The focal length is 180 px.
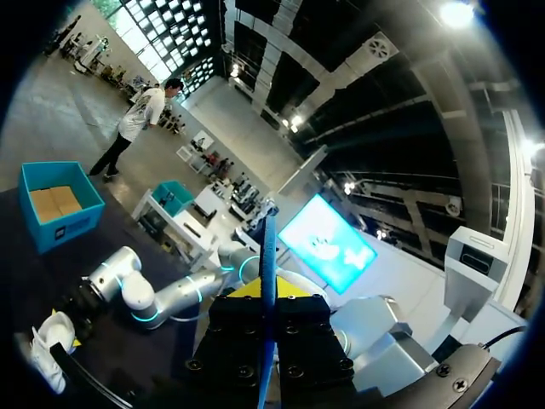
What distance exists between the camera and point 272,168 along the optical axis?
8587 millimetres

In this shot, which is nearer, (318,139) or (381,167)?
(381,167)

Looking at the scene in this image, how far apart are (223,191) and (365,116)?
4824 millimetres

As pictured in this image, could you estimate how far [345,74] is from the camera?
370.4 cm

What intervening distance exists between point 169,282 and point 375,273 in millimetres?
2635

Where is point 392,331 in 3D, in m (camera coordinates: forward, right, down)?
(0.289, 0.297, 0.300)

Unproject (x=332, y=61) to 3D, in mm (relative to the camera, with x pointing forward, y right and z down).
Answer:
(3595, 1729, -4140)

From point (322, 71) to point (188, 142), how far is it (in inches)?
249.48

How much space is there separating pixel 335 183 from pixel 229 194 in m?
5.540

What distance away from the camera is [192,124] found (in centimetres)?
739.6

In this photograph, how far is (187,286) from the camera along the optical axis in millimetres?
498

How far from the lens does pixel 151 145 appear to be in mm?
4788

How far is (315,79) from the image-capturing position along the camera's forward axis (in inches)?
185.19

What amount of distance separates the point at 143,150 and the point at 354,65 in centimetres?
621.0

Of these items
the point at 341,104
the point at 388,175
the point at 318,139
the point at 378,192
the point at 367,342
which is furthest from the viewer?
the point at 318,139

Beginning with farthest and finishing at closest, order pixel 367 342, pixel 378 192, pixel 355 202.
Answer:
pixel 355 202 → pixel 378 192 → pixel 367 342

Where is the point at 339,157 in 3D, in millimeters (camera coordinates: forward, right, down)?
(7196, 2952, -2230)

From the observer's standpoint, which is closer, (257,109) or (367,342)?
(367,342)

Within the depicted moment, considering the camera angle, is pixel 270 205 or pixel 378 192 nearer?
pixel 270 205

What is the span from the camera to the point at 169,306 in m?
0.423

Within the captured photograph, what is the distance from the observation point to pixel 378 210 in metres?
7.242

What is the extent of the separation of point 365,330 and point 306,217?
158.6 cm

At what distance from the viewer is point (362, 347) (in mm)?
317
